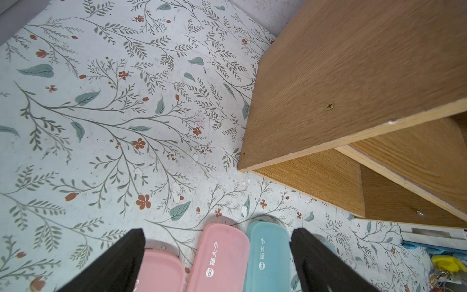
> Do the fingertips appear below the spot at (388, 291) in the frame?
No.
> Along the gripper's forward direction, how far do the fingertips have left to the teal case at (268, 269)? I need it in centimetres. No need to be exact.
About 7 centimetres.
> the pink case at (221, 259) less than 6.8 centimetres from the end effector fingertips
No.
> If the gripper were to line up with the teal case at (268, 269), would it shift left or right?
Right.
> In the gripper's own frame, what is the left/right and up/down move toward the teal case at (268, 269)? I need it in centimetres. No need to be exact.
Right 7 centimetres / down 17 centimetres.
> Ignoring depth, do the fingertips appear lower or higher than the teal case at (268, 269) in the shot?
Higher.
